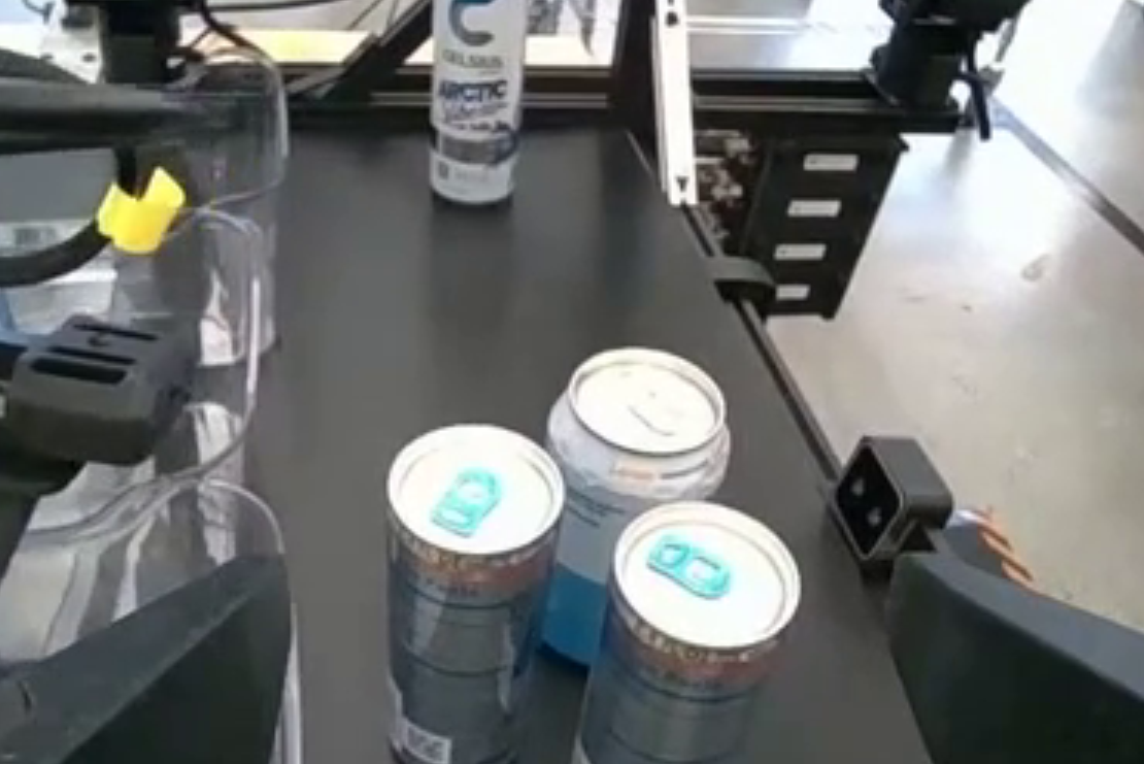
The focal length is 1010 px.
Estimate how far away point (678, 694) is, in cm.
27.5
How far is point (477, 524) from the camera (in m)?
0.286
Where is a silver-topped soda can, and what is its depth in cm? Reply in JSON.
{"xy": [703, 583], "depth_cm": 27.2}
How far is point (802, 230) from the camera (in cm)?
86.1
